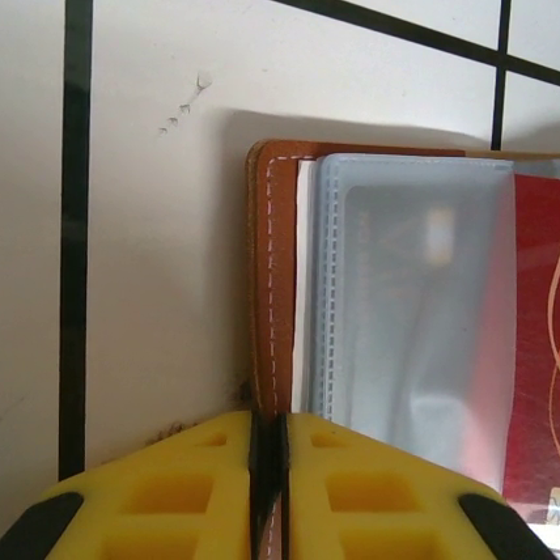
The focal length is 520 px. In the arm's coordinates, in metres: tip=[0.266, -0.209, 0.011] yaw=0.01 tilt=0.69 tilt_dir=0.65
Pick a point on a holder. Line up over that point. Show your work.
Holder: at (268, 298)
Going straight down, the gripper lands at: (270, 437)
Gap right in the image ≈ -0.003 m
Gap up in the image ≈ 0.026 m
Image right, in the arm's axes = (cos(yaw), sin(yaw)) = (cos(0.01), sin(0.01)) = (1.000, 0.010)
Image up, in the arm's axes = (-sin(yaw), cos(yaw)) = (-0.010, 1.000)
Move = gap right · image right + gap up · image up = -0.003 · (1.000, 0.010) + 0.026 · (-0.010, 1.000) = (-0.003, 0.026) m
Target = tip + move = (0.266, -0.209) + (-0.003, 0.026) = (0.263, -0.183) m
Distance to move = √((-0.003)² + 0.026²) = 0.026 m
Lined up to begin with (within 0.02 m)? 0.026 ≥ 0.02, so no
